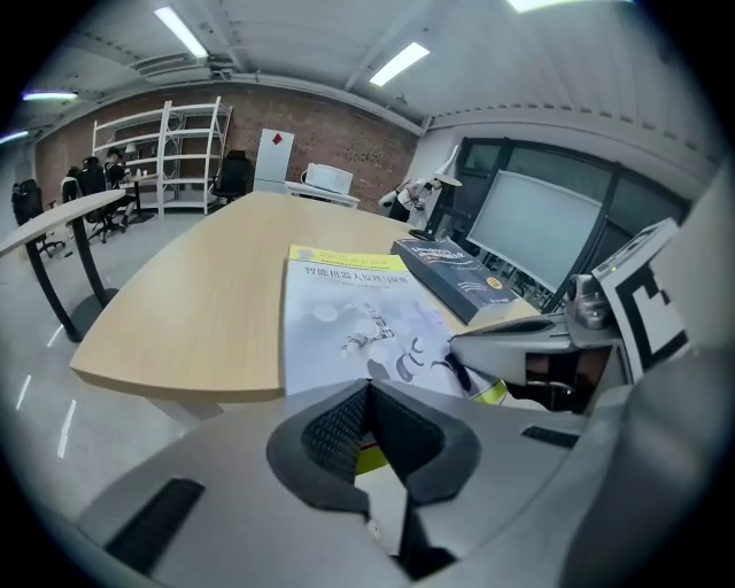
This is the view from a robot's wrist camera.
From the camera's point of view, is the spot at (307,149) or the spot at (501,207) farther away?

The spot at (307,149).

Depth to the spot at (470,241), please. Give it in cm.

254 cm.

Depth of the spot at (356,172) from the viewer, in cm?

321 cm.

